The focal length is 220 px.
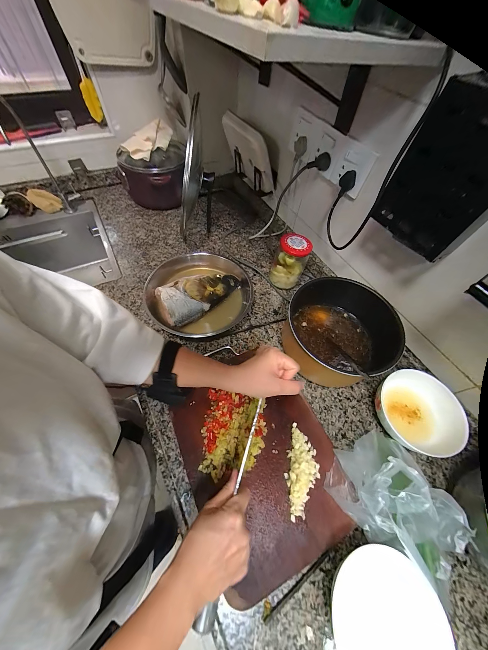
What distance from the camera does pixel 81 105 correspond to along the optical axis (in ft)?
2.832

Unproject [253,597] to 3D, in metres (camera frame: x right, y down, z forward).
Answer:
(0.014, 0.393, 0.321)

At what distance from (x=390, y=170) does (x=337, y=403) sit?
1.514 feet

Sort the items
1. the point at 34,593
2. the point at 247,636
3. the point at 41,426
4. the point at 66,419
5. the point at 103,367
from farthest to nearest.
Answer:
the point at 247,636, the point at 103,367, the point at 66,419, the point at 41,426, the point at 34,593

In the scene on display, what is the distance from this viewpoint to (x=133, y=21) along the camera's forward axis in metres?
0.603

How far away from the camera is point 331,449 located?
0.425 m

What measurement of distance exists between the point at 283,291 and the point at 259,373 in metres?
0.386

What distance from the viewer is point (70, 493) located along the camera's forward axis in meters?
0.234

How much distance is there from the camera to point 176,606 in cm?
22.3

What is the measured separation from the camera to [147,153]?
2.280 ft

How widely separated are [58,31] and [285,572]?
4.606ft

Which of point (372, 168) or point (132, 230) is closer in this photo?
point (372, 168)

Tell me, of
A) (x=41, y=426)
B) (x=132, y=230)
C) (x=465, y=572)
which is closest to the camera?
(x=41, y=426)

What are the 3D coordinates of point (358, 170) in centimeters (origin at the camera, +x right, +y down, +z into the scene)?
(24.3, -32.7, 47.1)

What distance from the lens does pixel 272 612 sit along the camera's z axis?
336mm

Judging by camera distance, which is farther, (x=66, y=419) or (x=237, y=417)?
(x=237, y=417)

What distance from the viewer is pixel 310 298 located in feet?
2.004

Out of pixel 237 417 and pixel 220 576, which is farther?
pixel 237 417

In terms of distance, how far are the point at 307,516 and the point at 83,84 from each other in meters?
1.317

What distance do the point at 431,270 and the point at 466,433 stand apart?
32.7cm

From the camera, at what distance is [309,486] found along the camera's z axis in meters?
0.392

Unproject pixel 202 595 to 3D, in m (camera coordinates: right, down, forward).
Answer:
(-0.044, 0.289, 0.237)
